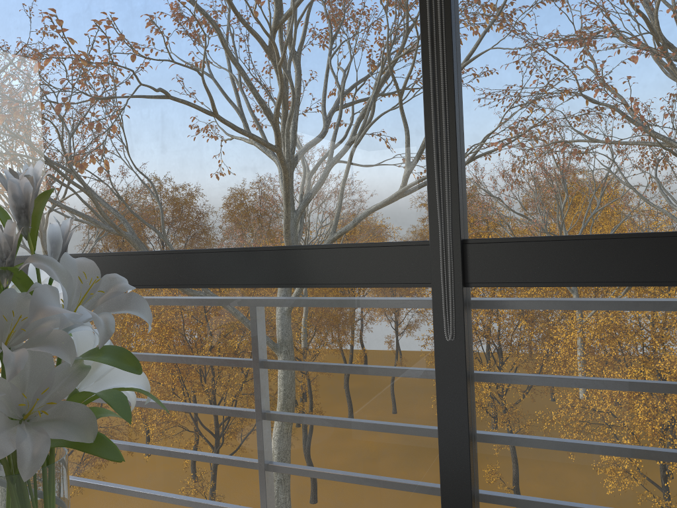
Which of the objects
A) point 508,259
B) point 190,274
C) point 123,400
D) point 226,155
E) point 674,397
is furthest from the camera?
point 674,397

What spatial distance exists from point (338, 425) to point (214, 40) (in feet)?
9.97

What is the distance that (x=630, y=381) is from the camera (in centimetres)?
383

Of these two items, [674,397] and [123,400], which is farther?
[674,397]

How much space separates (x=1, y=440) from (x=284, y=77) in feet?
42.4

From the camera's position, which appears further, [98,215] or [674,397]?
[674,397]

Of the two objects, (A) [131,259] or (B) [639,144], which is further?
(B) [639,144]

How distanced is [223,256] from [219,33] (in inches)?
461

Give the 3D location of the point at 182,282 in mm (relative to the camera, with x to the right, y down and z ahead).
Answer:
(-377, 82, 1421)

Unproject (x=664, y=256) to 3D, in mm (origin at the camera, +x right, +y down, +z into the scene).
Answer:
(555, 15, 1000)

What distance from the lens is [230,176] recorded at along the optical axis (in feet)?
11.2

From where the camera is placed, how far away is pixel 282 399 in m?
13.7

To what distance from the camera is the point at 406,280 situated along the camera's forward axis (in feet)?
3.91

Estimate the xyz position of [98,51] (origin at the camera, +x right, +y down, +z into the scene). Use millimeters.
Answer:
(-1474, -1206, 3606)

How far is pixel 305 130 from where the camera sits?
3350 millimetres

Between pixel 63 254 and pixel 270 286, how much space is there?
0.45m

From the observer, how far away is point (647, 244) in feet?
3.31

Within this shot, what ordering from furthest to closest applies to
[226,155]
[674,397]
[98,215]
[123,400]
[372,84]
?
1. [674,397]
2. [98,215]
3. [226,155]
4. [372,84]
5. [123,400]

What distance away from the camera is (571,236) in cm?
106

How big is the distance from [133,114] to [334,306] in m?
2.27

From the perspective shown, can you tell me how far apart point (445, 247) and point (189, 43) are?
112 inches

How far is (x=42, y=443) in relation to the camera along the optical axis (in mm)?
885

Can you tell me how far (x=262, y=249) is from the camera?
133 cm
